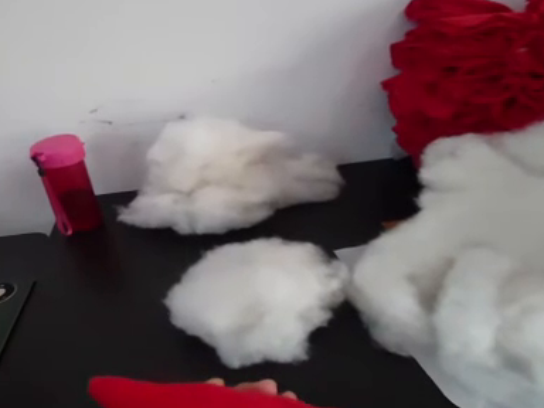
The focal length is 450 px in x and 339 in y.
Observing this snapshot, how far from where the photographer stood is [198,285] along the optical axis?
483 mm

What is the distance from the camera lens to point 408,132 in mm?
715

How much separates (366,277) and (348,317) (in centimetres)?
5.4

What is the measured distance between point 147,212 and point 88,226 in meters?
0.130

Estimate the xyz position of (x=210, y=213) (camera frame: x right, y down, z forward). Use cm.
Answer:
(-8.4, 1.6, 60.8)

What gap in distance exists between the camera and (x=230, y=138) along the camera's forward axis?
1.940 feet

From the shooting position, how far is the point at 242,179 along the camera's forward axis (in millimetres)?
622

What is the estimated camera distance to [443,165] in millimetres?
546

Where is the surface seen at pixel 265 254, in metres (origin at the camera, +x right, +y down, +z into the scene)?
(-0.011, 0.070, 0.512)

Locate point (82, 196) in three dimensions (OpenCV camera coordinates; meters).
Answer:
(-0.285, -0.012, 0.643)

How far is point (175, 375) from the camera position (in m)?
0.455

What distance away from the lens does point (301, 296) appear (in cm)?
45.7

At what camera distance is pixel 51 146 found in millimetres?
573

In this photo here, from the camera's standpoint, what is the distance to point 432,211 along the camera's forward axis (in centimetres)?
51.9
